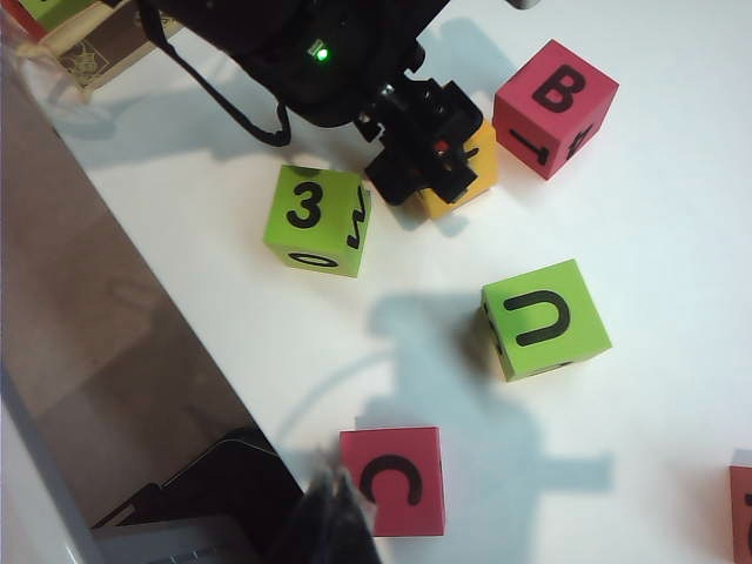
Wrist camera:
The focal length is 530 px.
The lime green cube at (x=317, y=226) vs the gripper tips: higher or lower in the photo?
higher
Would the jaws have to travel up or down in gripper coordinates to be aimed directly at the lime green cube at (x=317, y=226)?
down
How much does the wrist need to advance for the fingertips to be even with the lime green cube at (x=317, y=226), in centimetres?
22 cm
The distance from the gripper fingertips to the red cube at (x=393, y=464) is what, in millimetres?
187 mm
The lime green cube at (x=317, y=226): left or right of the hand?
left
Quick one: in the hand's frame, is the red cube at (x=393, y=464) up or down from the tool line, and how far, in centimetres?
14 cm down
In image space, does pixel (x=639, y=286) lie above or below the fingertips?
above
